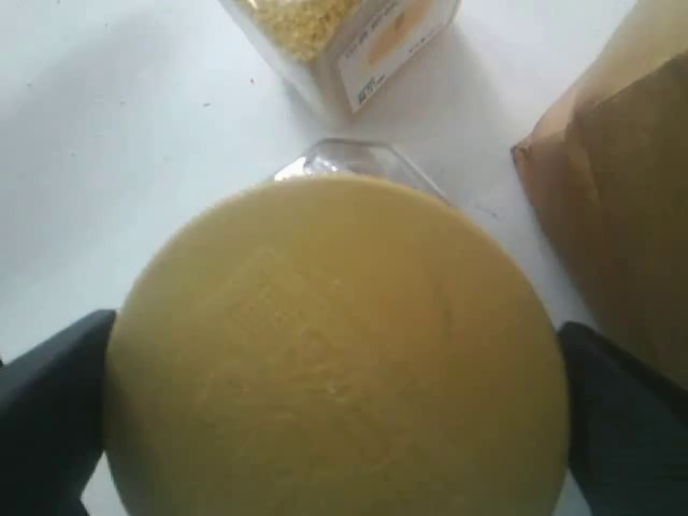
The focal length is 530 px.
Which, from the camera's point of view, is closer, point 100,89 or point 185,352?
point 185,352

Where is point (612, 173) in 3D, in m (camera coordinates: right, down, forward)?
(0.079, -0.018, 0.157)

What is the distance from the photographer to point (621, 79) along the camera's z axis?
136 millimetres

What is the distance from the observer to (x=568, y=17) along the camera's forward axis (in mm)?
248

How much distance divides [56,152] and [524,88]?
0.232m

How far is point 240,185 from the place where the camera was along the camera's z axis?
26.1 centimetres

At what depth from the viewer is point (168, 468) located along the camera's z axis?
0.269 ft

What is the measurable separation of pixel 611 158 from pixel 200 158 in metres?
0.185

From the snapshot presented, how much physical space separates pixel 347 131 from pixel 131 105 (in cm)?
10.9

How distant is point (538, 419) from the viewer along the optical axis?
8.5cm

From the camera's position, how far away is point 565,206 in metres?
0.207

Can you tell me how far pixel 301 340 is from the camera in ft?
0.268

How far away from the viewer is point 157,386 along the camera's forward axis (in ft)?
0.277

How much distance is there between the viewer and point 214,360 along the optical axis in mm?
83

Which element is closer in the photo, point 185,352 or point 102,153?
point 185,352

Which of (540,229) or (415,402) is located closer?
(415,402)

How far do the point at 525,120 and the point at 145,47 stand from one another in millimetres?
188

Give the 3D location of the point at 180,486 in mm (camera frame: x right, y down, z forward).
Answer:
(-25, 38, 81)

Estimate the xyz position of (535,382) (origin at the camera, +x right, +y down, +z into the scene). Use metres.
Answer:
(0.031, 0.024, 0.087)

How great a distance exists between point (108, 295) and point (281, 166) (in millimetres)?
108

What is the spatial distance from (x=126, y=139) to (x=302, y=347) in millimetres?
222
